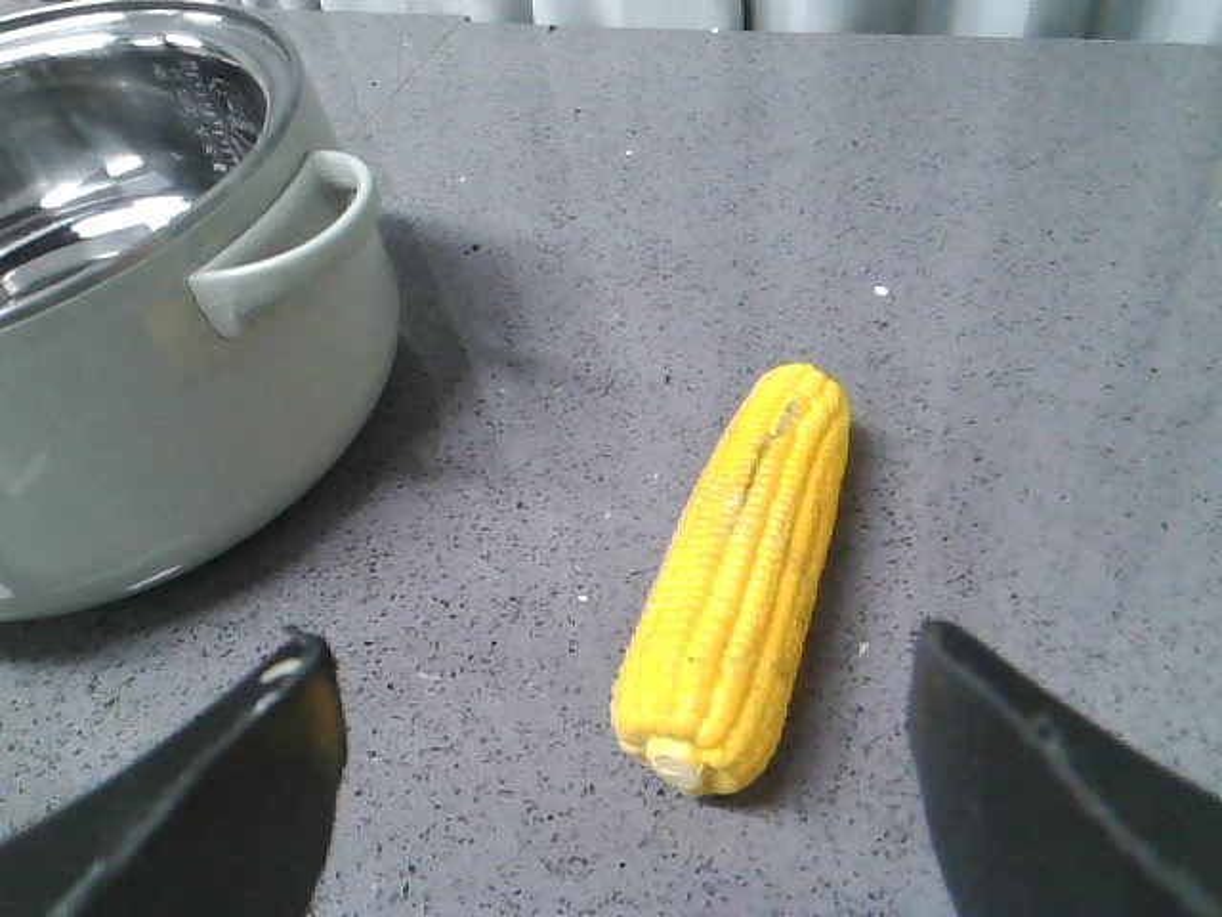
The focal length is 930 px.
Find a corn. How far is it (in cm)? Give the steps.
Location: (715, 650)
Endpoints: (668, 551), (814, 602)
Size in pixels = √((814 − 668)² + (602 − 551)²) = 155 px
Physical size ≈ 4.7 cm
Distance from the camera = focal length × physical size ÷ size in pixels = 930 × 4.7 ÷ 155 = 28.2 cm
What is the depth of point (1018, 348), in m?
0.39
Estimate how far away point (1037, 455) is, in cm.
35.2
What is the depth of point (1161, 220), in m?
0.43
